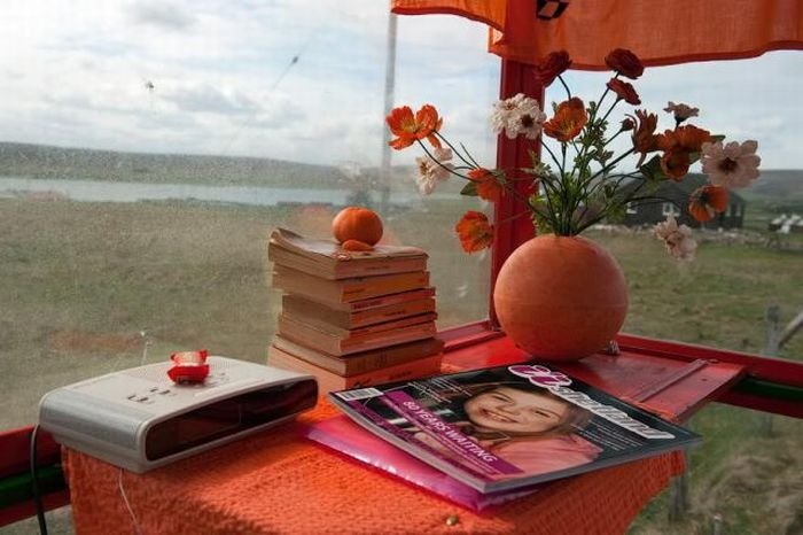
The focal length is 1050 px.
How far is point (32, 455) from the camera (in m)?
1.012
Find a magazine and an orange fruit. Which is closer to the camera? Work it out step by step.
Magazine: at (508, 425), depth ≈ 98.5 cm
Orange fruit: at (357, 225), depth ≈ 118.4 cm
Comparison: 98.5 < 118.4
Closer: magazine
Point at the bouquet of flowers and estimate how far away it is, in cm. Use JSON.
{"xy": [583, 159], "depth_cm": 127.2}
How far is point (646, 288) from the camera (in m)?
1.537
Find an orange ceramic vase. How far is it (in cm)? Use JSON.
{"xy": [561, 297], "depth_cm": 122.7}
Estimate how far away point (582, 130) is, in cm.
123.4
